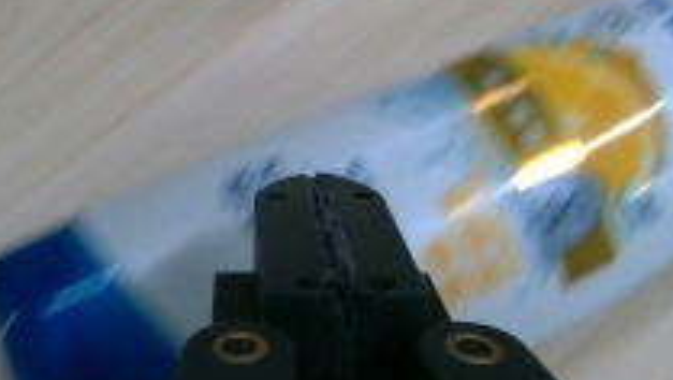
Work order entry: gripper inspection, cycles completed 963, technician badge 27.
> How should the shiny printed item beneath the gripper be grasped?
It should be grasped across its narrower width with gentle, even pressure, as its glossy surface may be slippery.
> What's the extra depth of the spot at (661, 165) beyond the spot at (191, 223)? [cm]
The gap is 3.2 centimetres.
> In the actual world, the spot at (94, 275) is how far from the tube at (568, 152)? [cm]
I get 9.6 centimetres.
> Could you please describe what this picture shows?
The picture shows a black gripper in front of a blurry, glossy, white and light-blue cylindrical package with a dark blue end and yellow-orange graphics, lying on a pale wood-grain surface.
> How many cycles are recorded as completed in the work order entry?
963 cycles
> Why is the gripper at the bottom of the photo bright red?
The gripper is not red; it is black.
